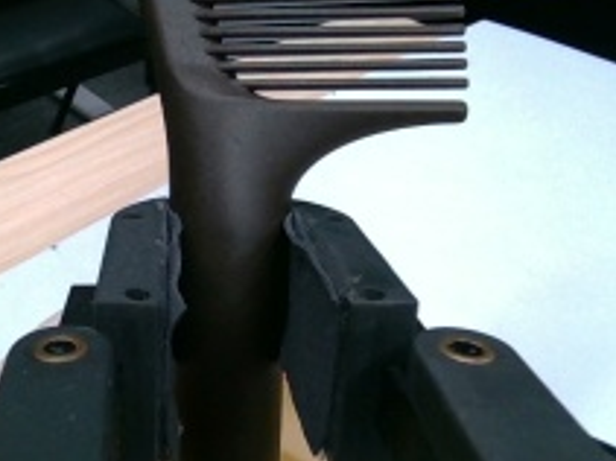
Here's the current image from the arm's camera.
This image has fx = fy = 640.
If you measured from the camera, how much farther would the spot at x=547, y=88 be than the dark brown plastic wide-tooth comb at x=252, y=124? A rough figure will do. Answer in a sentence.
The spot at x=547, y=88 is 349mm farther back.
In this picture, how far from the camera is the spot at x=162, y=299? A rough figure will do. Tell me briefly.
79mm from the camera.
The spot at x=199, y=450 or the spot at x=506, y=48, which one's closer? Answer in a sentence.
I'd say the spot at x=199, y=450.
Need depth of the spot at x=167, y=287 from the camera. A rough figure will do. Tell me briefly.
Roughly 84mm.
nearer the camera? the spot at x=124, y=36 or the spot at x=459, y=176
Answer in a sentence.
The spot at x=459, y=176 is nearer.
